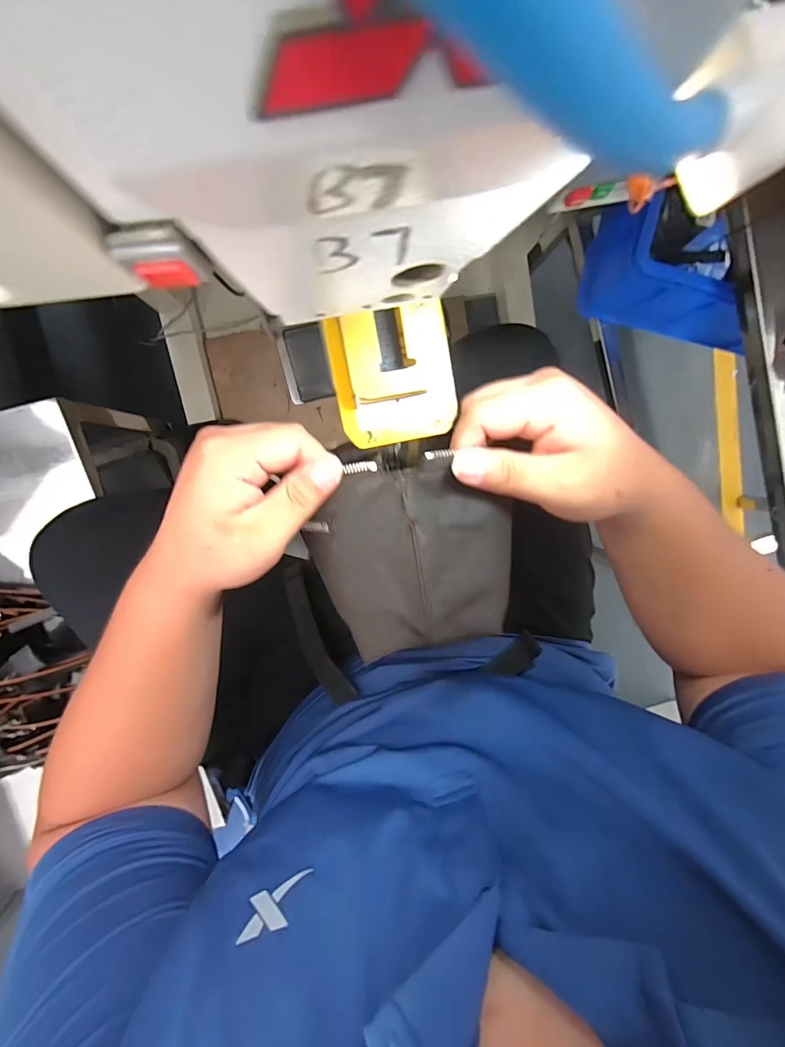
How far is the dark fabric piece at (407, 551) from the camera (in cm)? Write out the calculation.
Endpoints: (303, 538), (511, 538)
Physical size ≈ 12.3 cm
Size in the image = 511 − 303 = 208 px
Focal length ≈ 410 px
Distance from the camera = focal length × physical size ÷ size in the image = 410 × 12.3 ÷ 208 = 24.2 cm
